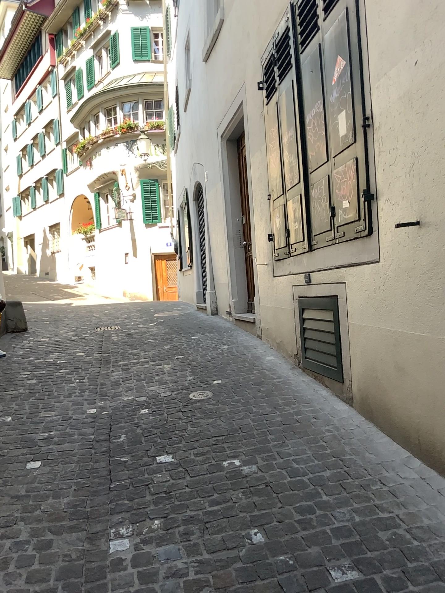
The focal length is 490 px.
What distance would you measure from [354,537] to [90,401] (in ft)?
8.30

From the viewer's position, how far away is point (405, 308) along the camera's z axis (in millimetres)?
2635

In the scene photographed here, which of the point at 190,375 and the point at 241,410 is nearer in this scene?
the point at 241,410

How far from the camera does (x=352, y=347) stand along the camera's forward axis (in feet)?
11.0

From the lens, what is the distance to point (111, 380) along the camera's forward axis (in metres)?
4.54

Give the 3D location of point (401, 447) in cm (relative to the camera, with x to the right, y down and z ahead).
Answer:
(101, 87, 281)

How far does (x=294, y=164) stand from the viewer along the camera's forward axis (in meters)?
4.17

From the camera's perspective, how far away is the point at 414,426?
2.65m

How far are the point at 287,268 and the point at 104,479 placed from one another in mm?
2628

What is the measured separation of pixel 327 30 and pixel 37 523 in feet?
11.4

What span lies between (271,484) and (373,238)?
4.98ft

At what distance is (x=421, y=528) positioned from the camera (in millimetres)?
2080

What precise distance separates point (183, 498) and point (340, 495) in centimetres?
77

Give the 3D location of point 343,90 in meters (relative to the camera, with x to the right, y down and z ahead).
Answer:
(0.77, -1.31, 3.17)

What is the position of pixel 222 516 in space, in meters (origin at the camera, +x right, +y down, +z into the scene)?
(0.00, 1.02, 2.27)

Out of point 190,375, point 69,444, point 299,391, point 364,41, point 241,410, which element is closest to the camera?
point 364,41

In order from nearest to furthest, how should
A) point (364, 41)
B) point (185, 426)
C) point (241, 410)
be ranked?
point (364, 41) < point (185, 426) < point (241, 410)

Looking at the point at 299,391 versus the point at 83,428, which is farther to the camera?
the point at 299,391

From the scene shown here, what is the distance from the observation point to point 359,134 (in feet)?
9.82

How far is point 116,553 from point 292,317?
116 inches

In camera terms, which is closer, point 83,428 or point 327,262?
point 83,428

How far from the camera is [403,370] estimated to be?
272cm

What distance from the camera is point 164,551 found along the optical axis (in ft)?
6.76
